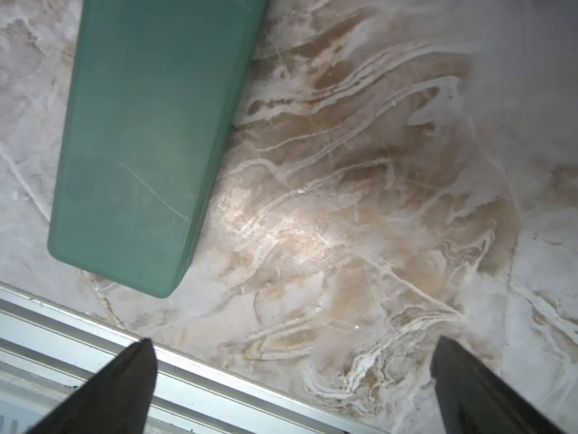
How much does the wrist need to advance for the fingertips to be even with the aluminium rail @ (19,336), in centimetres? 7.3 cm
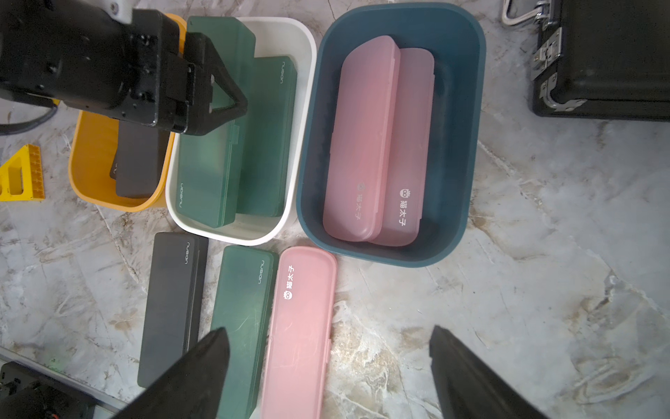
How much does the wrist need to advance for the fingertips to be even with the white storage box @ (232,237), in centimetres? 15.7 cm
